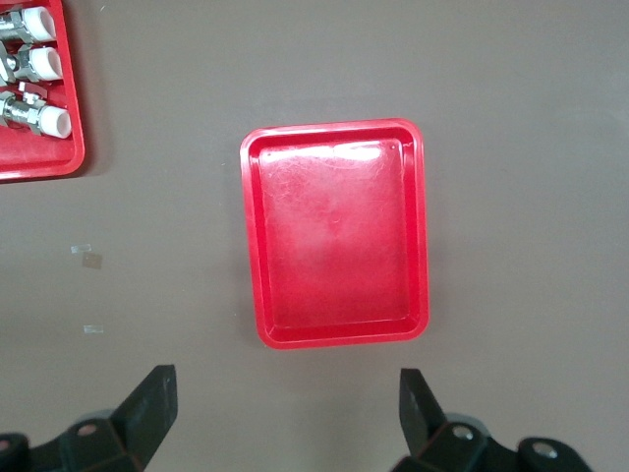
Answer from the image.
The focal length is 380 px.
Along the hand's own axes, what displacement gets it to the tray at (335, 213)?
Right 4.3 cm, then up 4.7 cm, then forward 42.9 cm
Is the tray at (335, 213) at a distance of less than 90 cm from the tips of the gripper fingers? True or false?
True
